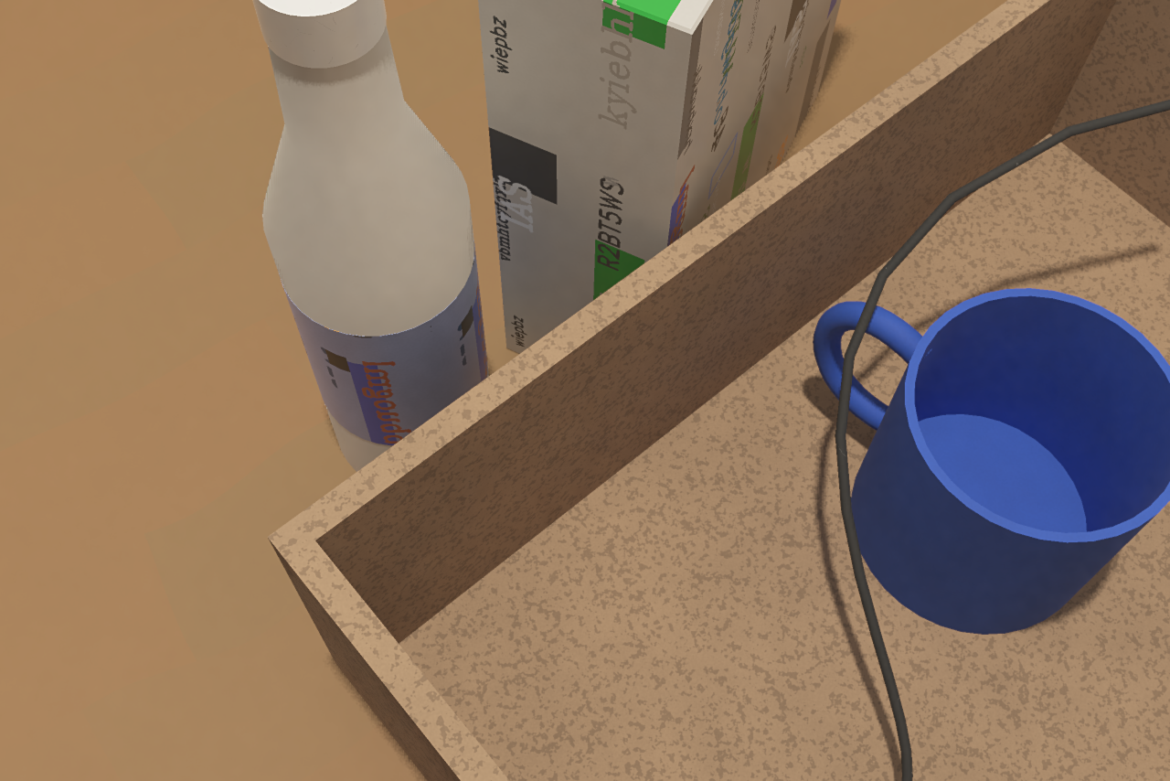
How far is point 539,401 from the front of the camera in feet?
1.292

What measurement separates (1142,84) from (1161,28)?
0.028 metres

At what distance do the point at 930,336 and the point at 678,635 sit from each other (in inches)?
5.36

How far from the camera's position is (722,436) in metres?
0.502

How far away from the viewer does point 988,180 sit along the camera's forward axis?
1.410ft

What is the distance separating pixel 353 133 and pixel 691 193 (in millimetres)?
120

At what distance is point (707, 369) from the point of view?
48.0cm

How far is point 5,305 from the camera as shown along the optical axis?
529 millimetres

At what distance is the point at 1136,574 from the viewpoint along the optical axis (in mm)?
478

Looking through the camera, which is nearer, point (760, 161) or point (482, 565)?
point (482, 565)

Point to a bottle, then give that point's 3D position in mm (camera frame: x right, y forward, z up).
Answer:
[367, 229], at (-58, 356, 43)

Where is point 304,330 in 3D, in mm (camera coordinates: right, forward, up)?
(-86, 408, 18)

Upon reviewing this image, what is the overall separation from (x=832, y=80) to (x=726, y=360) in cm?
17.1

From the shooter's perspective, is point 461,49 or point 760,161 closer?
point 760,161

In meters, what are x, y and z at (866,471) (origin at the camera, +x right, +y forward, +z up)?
(0.099, 0.465, -0.028)

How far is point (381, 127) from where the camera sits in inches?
13.25

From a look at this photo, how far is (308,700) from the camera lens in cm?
45.6
